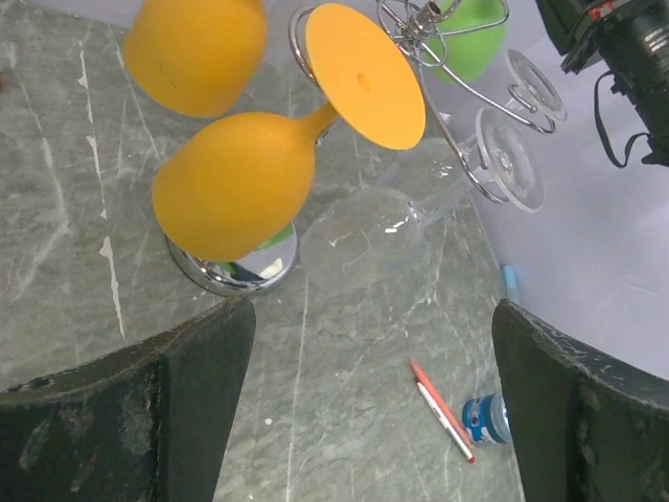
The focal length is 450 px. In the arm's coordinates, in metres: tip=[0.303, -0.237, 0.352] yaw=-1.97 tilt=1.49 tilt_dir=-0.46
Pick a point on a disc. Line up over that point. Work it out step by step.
Disc: at (504, 151)
Where the gripper would land: (131, 448)
Offset right in the picture: about 0.092 m
Offset up in the picture: about 0.134 m
Picture right, in the arm's axes = (cos(yaw), sin(yaw)) = (cos(-1.97), sin(-1.97)) = (-0.389, -0.921)
Picture up, in the arm's axes = (-sin(yaw), cos(yaw)) = (0.921, -0.389)
Move = offset right * picture right + offset up * picture up = 0.092 * (-0.389, -0.921) + 0.134 * (0.921, -0.389) = (0.088, -0.137) m
Goal = tip + move = (0.303, -0.237) + (0.088, -0.137) = (0.391, -0.374) m
Distance to move = sqrt(0.088^2 + (-0.137)^2) = 0.163 m
Already lined up (within 0.02 m)? 0.163 >= 0.02, so no
